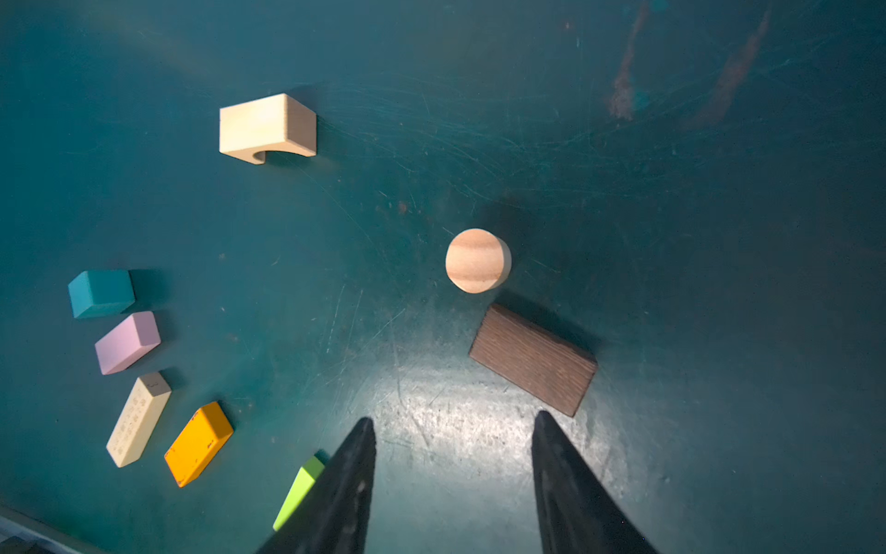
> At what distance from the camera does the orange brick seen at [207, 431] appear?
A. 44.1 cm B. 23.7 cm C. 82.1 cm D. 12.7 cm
B
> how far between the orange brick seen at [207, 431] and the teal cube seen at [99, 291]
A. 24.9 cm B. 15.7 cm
B
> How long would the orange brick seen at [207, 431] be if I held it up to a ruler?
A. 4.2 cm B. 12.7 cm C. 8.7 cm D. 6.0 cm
D
